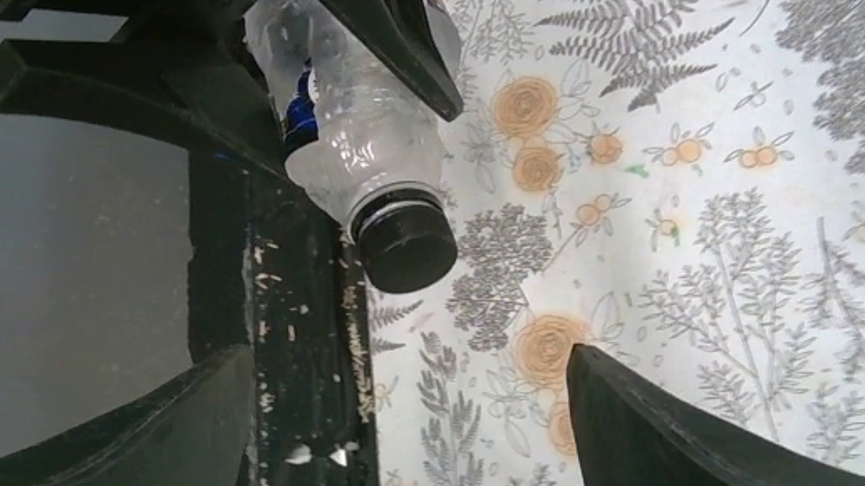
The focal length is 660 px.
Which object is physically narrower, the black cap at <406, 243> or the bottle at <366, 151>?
The black cap
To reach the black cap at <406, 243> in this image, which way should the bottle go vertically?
Down
